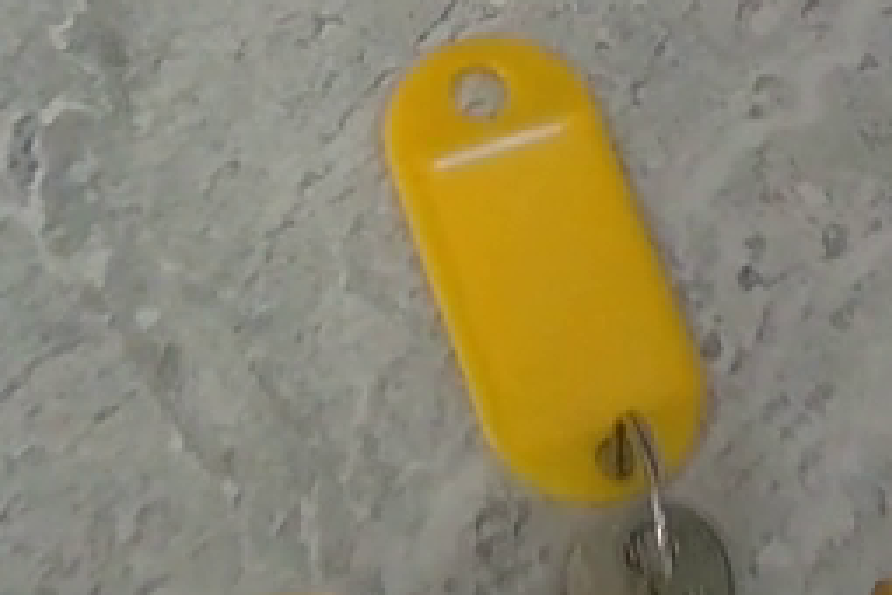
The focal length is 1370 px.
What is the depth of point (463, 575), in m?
0.126
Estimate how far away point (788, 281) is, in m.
0.141
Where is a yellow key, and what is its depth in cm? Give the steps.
Location: (543, 267)
Opposite edges: (452, 46), (629, 488)
Apparent size = sqrt((629 - 452)**2 + (488 - 46)**2) = 476 px
Physical size ~ 4.8 cm
Depth = focal length * physical size / apparent size = 1370 * 4.8 / 476 = 13.8 cm
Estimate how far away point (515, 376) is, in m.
0.130
